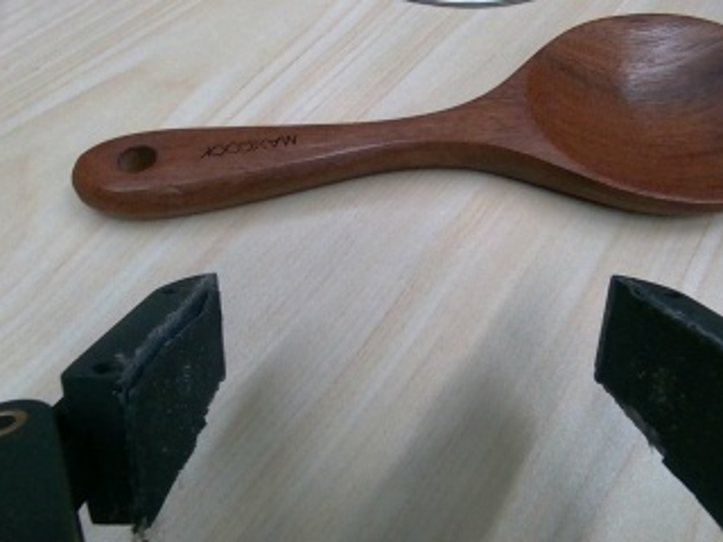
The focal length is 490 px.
Q1. In this image, which is closer: the surface at (484, 497) or the surface at (581, 66)? Answer in a sentence.
A1. That would be the surface at (484, 497).

Q2. Looking at this photo, what's the depth of the surface at (283, 464)? Tell me briefly.
A2. Close to 10.9 centimeters.

Q3. How much distance separates the camera from the dark wooden spoon at (477, 120)? Tell me briefly.
A3. Somewhere near 13.8 centimeters.

